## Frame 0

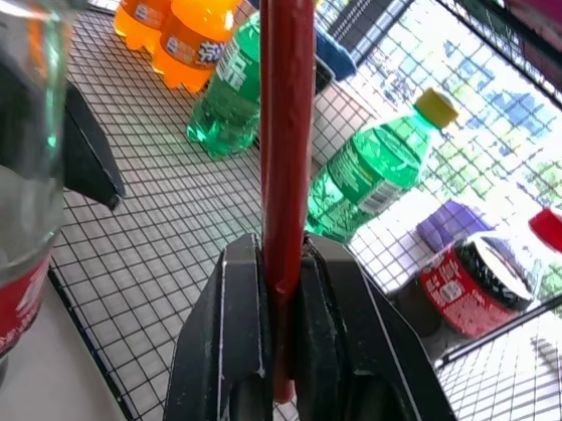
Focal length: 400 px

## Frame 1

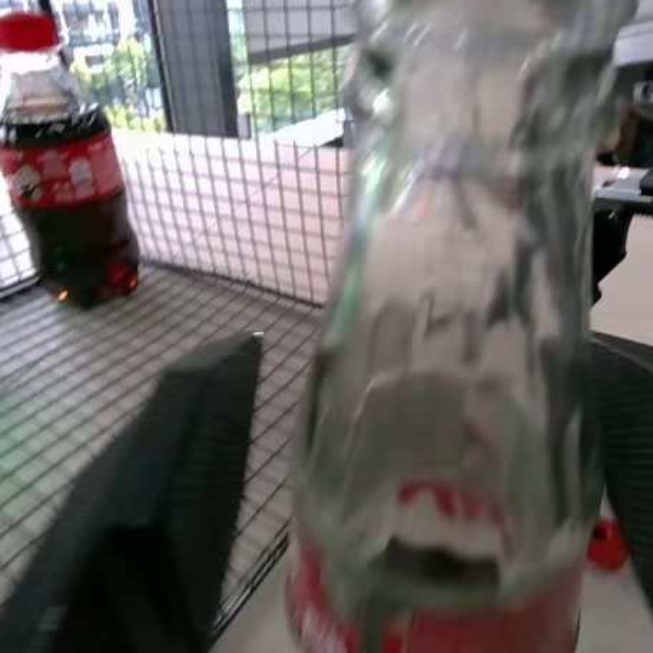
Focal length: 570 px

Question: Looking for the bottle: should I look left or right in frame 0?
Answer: Right

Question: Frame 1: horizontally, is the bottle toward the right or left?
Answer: Left

